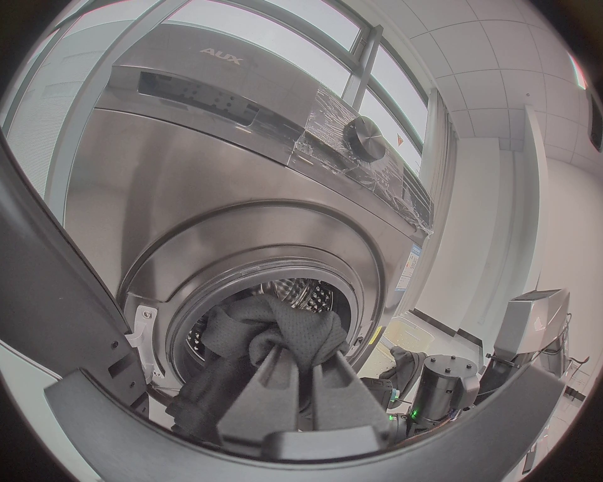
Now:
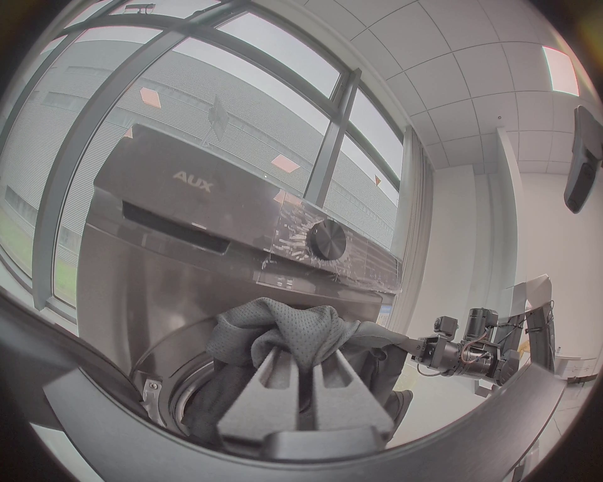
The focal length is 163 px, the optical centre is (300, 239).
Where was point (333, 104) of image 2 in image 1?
[353, 57]
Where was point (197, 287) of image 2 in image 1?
[212, 163]
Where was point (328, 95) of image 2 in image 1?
[348, 48]
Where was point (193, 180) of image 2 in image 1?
[221, 54]
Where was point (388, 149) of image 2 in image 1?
[411, 109]
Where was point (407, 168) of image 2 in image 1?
[431, 131]
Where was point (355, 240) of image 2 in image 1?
[392, 155]
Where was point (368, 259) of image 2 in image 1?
[404, 181]
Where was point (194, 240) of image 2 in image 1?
[216, 109]
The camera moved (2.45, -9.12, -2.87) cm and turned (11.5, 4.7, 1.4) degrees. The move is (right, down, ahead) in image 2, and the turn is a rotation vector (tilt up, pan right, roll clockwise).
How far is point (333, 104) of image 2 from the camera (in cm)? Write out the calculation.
Same point in image 1: (353, 57)
Lens distortion: too large to triangulate
Depth by eye ≈ 113.1 cm
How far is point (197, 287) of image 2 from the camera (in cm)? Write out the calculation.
Same point in image 1: (212, 163)
Lens distortion: too large to triangulate
Depth by eye ≈ 15.5 cm
